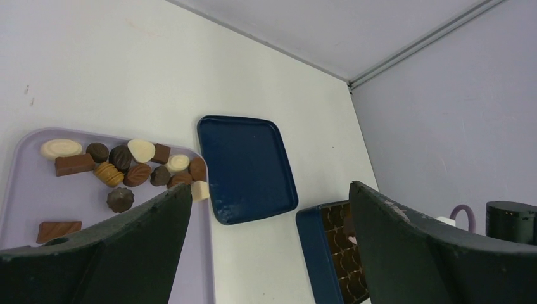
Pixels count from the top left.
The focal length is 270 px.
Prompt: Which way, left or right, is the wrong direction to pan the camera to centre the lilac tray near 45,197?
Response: right

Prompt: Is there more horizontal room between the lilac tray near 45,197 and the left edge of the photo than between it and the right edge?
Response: no

